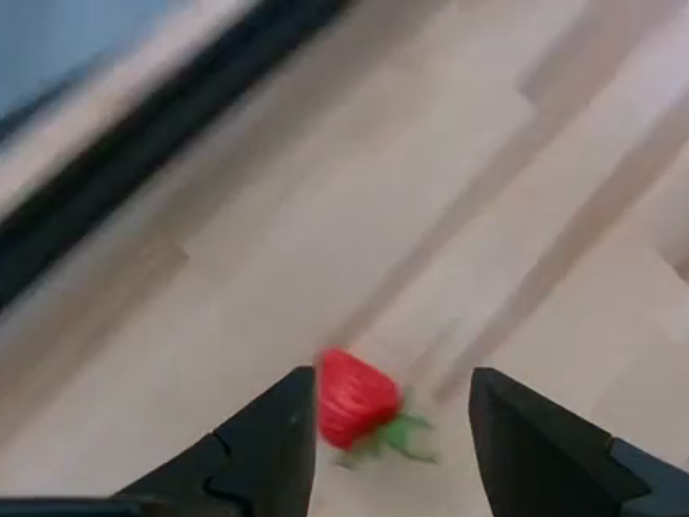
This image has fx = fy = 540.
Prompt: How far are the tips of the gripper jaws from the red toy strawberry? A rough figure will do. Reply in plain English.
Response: Measured at the fingertips, my distance to the red toy strawberry is 0.09 metres.

